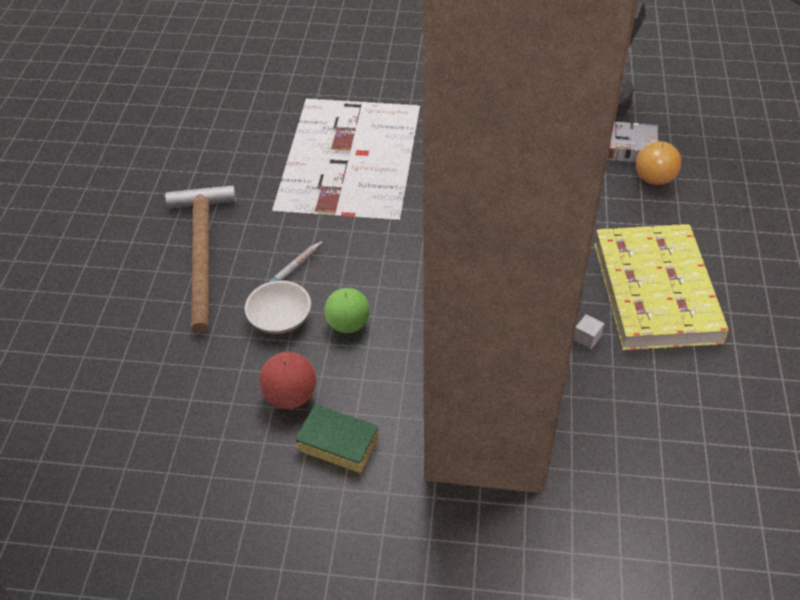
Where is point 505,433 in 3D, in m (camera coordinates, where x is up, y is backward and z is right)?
(-0.157, -1.108, 0.124)

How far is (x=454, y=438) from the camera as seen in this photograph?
113.0cm

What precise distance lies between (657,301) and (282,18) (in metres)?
1.005

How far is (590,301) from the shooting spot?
1.407 meters

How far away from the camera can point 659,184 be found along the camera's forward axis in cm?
155.3

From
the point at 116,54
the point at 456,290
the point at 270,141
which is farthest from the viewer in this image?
the point at 116,54

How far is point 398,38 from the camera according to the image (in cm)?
186.4

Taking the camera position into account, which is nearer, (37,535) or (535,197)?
(535,197)

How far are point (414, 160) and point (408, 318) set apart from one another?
35.3 cm

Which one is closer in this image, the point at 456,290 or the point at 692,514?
the point at 456,290

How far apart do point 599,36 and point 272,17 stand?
1.346 meters

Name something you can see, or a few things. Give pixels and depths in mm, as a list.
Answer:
- hammer [200,244]: 1466 mm

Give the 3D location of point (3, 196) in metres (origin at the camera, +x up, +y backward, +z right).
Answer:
(0.174, -1.585, -0.666)

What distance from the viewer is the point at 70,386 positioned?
1.324m

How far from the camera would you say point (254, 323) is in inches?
53.36

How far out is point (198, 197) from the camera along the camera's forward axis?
153.6cm

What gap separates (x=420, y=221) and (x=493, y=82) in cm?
78.9

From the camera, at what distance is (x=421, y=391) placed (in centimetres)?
130.6
